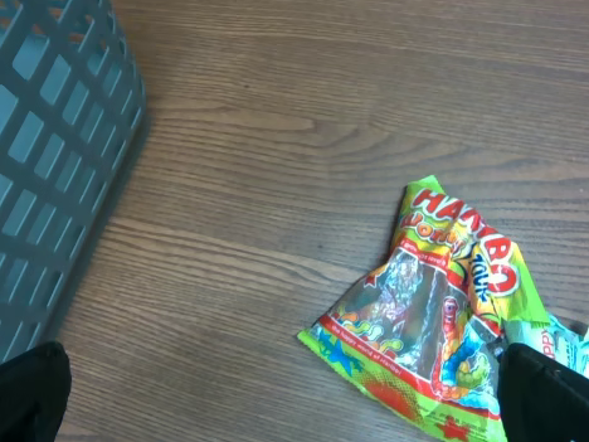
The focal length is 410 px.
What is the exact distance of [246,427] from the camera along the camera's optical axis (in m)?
0.290

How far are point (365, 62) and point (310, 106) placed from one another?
0.068 metres

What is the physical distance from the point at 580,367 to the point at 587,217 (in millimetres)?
121

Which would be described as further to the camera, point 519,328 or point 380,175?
point 380,175

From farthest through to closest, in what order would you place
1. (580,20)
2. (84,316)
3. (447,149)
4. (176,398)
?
(580,20), (447,149), (84,316), (176,398)

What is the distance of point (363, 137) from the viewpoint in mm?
355

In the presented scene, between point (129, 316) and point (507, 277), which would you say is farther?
point (129, 316)

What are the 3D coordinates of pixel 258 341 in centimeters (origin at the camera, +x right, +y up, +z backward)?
(-2.7, -9.1, -30.8)

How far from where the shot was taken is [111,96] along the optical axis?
10.82 inches

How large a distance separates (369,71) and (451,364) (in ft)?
0.843

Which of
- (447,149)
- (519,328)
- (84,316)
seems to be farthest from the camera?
(447,149)

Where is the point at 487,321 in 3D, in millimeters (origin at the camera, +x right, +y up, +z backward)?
(122, -63, -261)

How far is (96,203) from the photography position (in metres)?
0.297

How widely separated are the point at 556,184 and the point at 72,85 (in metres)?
0.358

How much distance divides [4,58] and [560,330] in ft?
1.141

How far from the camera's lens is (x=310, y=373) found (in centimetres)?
29.9

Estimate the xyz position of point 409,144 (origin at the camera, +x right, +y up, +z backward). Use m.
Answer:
(0.097, 0.065, -0.351)

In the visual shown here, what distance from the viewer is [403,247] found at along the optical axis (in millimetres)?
289

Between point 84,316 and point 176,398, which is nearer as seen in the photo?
point 176,398

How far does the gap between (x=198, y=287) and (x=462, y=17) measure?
34.6cm

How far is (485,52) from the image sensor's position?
14.77 inches

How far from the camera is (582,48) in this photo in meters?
0.370

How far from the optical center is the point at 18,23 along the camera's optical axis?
18.6cm
